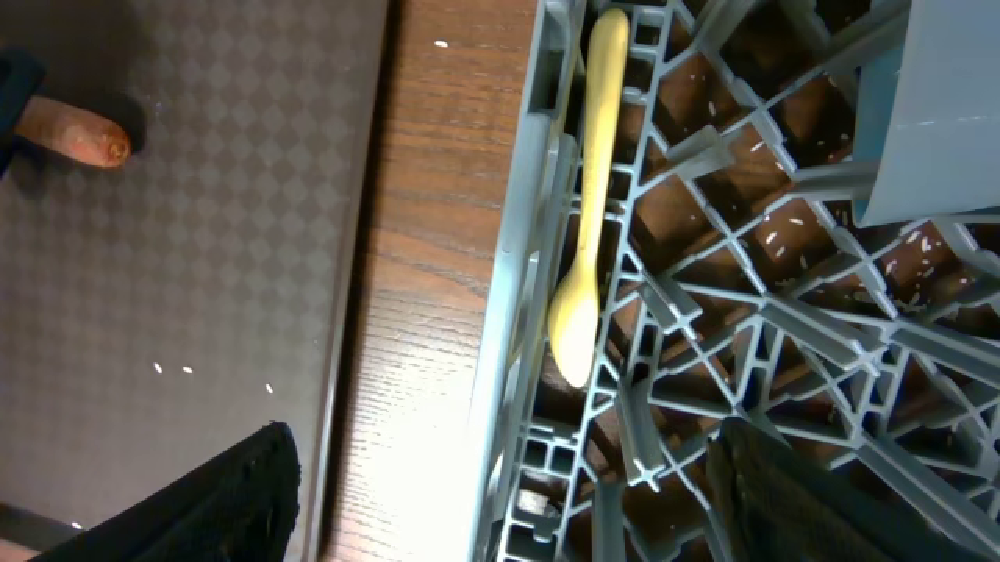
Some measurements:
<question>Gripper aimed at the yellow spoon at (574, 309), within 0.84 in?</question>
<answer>no</answer>
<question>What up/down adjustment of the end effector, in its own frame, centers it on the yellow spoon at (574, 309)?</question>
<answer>3.3 cm down.</answer>
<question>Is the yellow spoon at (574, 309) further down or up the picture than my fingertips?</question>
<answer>Up.</answer>
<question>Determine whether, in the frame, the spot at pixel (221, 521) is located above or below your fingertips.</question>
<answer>Below.</answer>
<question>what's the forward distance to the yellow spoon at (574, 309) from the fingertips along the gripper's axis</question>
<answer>Approximately 12.3 cm.</answer>
